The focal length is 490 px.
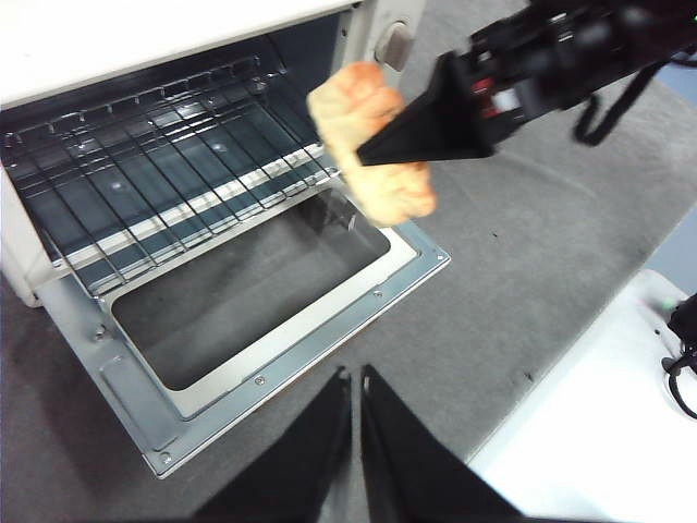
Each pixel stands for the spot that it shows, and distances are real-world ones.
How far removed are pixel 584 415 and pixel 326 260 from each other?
27.1 centimetres

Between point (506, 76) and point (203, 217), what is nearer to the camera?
point (506, 76)

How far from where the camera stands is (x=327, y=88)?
1.066ft

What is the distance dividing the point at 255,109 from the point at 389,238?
19.2 centimetres

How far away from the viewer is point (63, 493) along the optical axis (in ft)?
1.058

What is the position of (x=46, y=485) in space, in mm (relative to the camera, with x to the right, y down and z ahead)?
(-202, 146, 323)

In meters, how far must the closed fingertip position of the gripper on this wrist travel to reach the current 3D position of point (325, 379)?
0.294

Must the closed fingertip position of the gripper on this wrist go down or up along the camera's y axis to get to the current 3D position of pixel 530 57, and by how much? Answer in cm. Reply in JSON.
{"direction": "up", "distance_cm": 13.9}

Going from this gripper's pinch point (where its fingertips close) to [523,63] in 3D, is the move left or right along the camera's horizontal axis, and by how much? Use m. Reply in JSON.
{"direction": "right", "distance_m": 0.088}

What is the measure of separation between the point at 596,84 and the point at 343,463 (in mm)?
256

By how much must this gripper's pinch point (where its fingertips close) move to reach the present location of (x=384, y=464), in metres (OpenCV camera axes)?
(0.003, 0.002, -0.046)

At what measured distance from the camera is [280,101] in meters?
0.498

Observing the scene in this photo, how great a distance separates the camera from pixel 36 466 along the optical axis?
0.327 meters

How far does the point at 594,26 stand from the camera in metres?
0.255

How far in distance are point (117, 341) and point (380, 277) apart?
207 mm

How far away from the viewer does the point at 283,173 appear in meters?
0.466

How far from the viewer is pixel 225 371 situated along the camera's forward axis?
1.145ft

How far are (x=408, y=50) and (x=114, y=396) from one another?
0.347 meters

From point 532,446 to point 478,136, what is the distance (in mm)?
274

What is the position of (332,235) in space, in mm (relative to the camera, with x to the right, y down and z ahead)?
(-24, -26, 491)

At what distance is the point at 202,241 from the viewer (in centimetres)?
40.4

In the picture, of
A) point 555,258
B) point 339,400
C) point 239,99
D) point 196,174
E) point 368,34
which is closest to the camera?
point 339,400

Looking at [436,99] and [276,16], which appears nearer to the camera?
[436,99]

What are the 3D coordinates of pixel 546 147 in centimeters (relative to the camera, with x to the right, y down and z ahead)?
(24.9, -15.0, 65.2)

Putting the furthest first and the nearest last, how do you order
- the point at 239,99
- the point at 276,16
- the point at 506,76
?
the point at 239,99
the point at 276,16
the point at 506,76

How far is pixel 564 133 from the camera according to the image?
2.235 feet

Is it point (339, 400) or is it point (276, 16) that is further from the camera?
point (276, 16)
